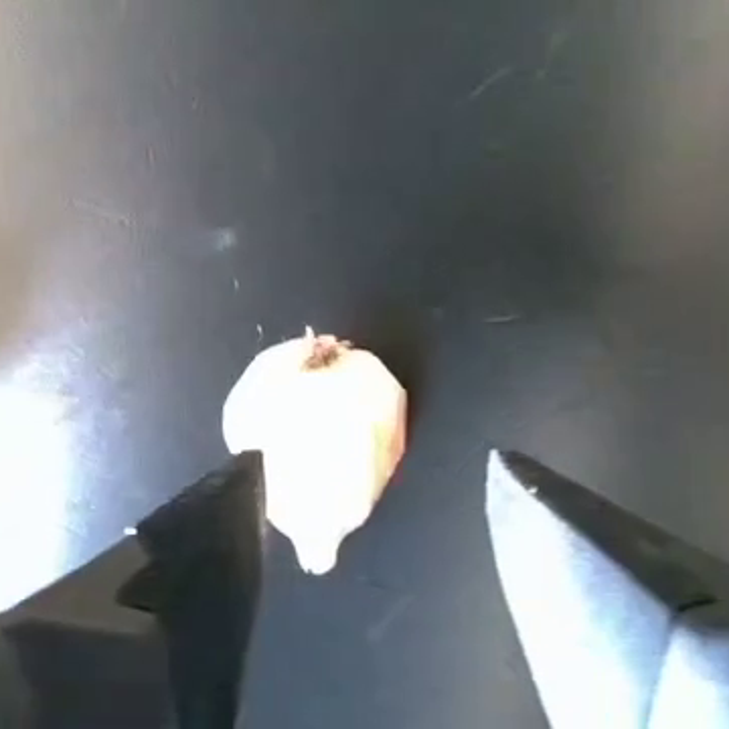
<question>With 6cm more along my pointing direction, would I still be short of the white garlic bulb at [316, 440]?</question>
<answer>nope</answer>
<question>How should I move, left or right, to get my gripper in line with the white garlic bulb at [316, 440]?</question>
<answer>left</answer>
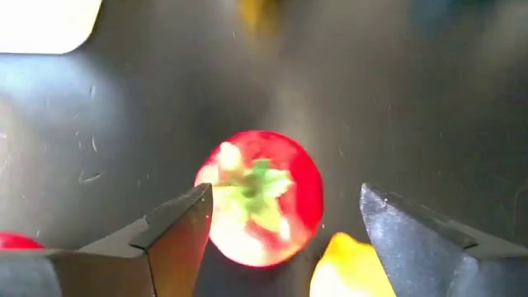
<question>How should I move, left or right, to get my gripper in line with the red tomato at [260, 198]?</question>
<answer>left</answer>
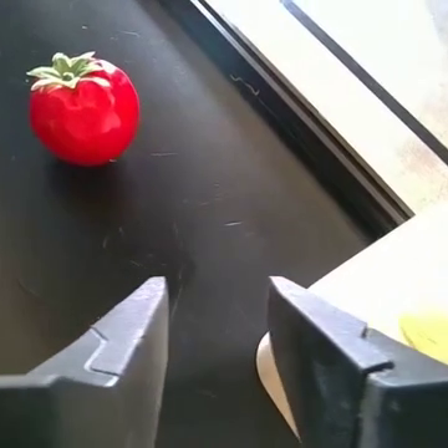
<question>How should I move, left or right, to get my gripper in line with the white basket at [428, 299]?</question>
<answer>right</answer>
